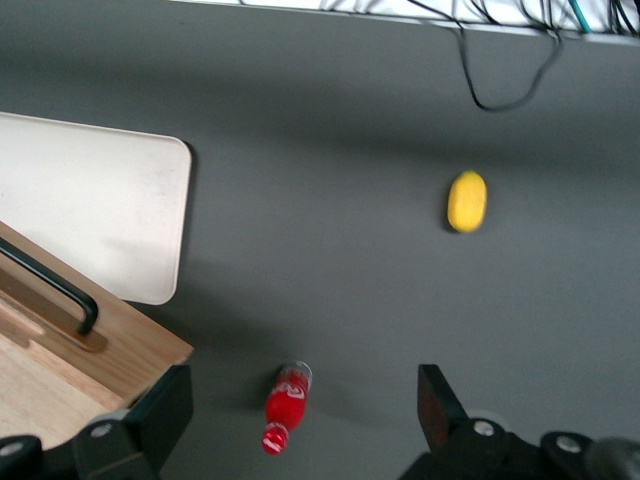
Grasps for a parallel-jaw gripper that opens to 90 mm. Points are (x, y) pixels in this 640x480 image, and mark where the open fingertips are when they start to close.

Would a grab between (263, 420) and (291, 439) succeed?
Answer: Yes

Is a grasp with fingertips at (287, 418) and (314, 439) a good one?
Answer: No

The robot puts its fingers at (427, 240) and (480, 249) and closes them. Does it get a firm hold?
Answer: No

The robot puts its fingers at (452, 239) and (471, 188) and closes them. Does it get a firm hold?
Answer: No

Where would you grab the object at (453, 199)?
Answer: [[441, 198], [486, 205]]

